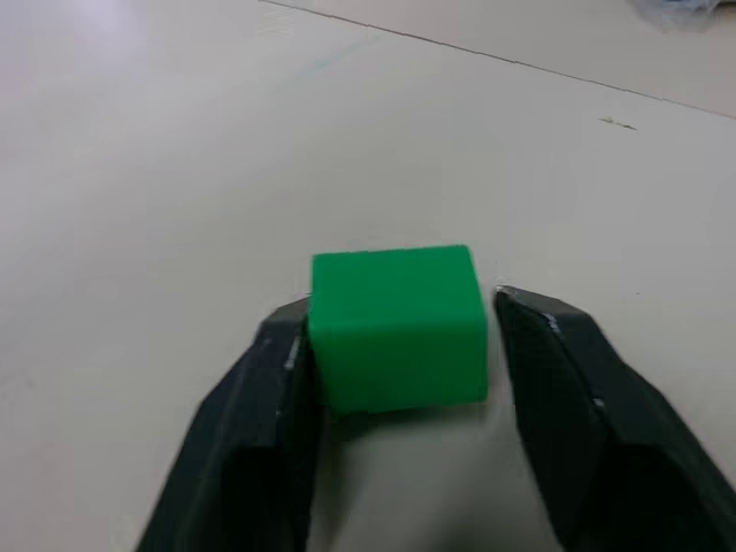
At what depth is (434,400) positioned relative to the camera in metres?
0.08

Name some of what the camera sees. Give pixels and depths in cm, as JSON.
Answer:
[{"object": "green block", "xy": [397, 326], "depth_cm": 7.4}]

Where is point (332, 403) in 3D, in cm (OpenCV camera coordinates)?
(-0.6, 2.3, 8.1)

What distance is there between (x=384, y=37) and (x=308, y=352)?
0.555 ft

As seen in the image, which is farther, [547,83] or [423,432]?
[547,83]

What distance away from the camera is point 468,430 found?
88 millimetres

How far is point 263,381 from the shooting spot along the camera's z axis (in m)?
0.07

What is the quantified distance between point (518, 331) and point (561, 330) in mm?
13

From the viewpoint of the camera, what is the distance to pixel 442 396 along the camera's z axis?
0.270 feet

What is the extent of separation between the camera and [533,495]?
0.08 metres

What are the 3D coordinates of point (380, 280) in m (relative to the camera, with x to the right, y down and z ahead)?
(0.002, 0.001, 0.080)

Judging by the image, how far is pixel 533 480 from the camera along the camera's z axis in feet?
0.25

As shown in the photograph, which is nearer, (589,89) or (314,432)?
(314,432)

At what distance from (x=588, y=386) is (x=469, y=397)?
0.03m

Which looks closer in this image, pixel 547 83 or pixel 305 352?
pixel 305 352

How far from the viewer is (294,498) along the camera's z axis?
65 mm

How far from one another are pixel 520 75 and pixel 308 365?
14.5cm

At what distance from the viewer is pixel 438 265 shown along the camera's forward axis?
81mm
